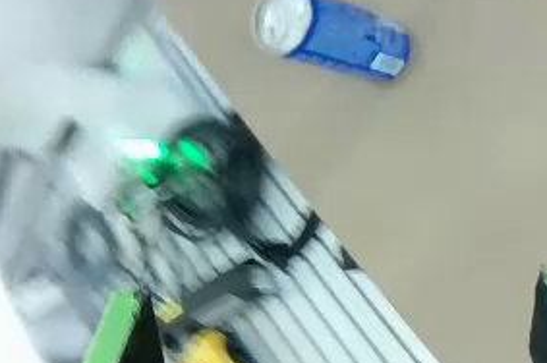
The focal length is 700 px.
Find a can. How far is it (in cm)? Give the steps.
Position in the image: (306, 26)
Opposite edges: (319, 64), (345, 1)
Size in the image = √((345 - 319)² + (64 - 1)²) = 68 px
Actual size ≈ 4.6 cm
Depth = focal length · actual size / size in the image = 700 · 4.6 / 68 = 47.4 cm
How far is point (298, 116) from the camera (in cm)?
59.8
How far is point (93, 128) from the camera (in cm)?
77.2
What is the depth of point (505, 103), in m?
0.491
